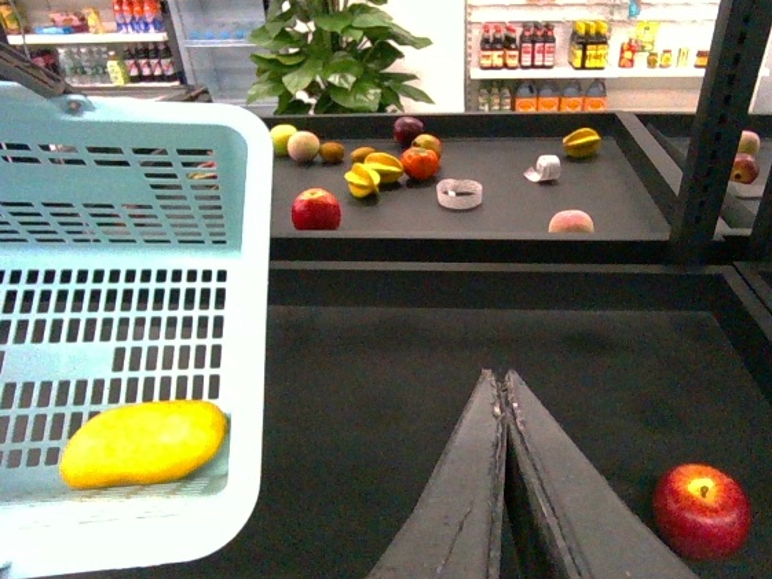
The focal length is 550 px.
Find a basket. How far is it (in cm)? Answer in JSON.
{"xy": [135, 200], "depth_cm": 44.5}
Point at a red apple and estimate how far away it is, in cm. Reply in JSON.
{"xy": [702, 508], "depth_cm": 47.0}
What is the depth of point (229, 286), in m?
0.521
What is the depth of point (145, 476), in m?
0.407
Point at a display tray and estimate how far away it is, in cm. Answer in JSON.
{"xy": [637, 171], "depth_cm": 123.6}
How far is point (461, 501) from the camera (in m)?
0.067
